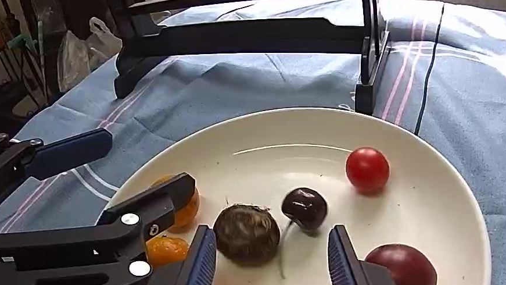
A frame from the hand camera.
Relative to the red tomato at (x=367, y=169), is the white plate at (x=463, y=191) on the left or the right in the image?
right
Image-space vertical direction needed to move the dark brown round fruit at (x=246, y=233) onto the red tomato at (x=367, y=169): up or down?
up
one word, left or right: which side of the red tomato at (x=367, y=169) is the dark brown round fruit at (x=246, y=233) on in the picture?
left
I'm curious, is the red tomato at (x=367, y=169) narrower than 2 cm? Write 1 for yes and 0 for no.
0
